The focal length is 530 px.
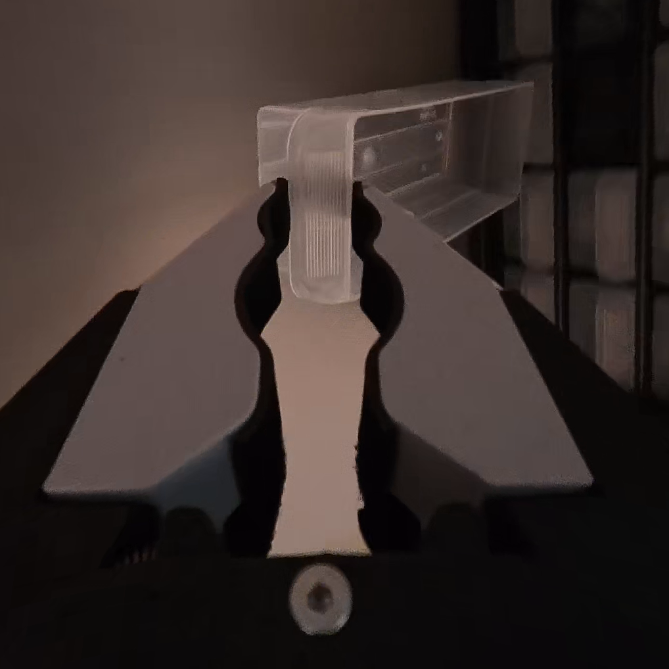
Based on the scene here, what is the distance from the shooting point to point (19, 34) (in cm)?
19.2

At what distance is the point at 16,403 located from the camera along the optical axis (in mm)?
77

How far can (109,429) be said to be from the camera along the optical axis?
74 mm

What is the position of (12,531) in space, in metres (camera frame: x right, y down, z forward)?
(-0.036, 0.021, 0.065)

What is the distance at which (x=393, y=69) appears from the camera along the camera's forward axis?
28.3 cm

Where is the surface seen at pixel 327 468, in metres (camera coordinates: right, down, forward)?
(-0.004, 0.074, 0.333)

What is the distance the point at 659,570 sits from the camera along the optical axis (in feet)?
0.204

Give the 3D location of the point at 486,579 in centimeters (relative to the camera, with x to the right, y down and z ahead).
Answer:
(1.5, 2.3, 5.7)

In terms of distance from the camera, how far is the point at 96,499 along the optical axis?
0.222ft

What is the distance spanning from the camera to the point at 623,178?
250 mm

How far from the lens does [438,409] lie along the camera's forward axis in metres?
0.077

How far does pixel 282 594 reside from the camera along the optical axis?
0.186ft
